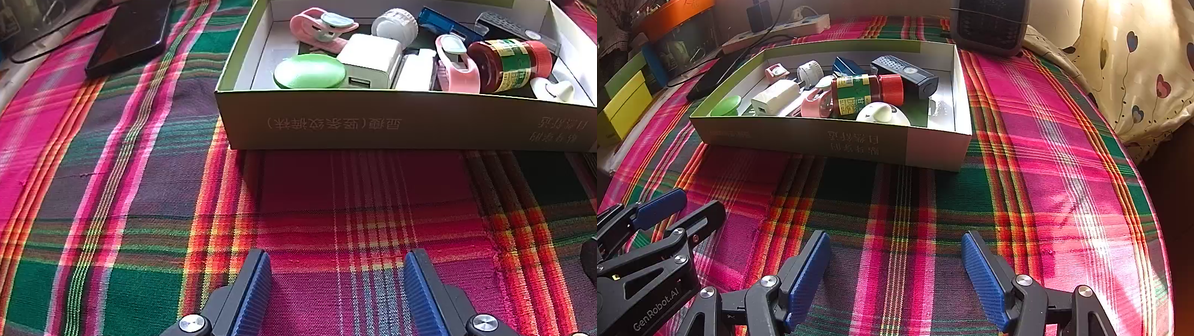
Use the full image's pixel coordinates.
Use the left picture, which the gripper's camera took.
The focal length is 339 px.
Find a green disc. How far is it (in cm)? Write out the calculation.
Pixel: (310, 73)
Edges: (273, 71), (346, 71)
Apparent size = 346 - 273 = 73 px
True size ~ 3.3 cm
Distance from the camera = focal length * true size / apparent size = 339 * 3.3 / 73 = 15.3 cm
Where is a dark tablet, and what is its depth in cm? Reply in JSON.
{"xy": [133, 32], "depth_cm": 25.0}
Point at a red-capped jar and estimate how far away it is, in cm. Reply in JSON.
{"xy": [510, 66], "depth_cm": 16.7}
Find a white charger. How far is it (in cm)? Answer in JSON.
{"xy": [369, 60], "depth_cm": 17.2}
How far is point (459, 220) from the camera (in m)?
0.138
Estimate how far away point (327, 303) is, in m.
0.117
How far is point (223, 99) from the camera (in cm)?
13.7
